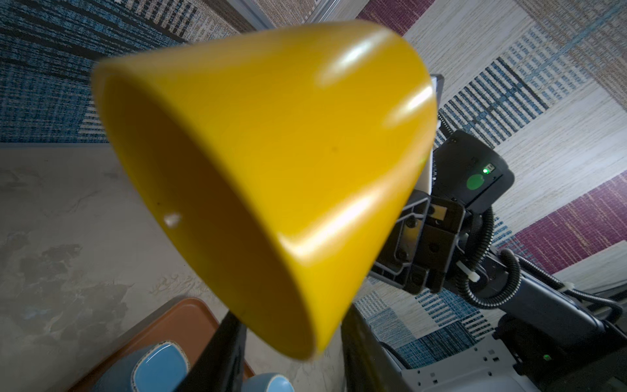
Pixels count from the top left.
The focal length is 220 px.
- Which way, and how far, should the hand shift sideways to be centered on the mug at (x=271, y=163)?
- Left 5 mm.
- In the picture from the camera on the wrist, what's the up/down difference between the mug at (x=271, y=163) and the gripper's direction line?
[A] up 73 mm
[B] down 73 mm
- [A] up 73 mm
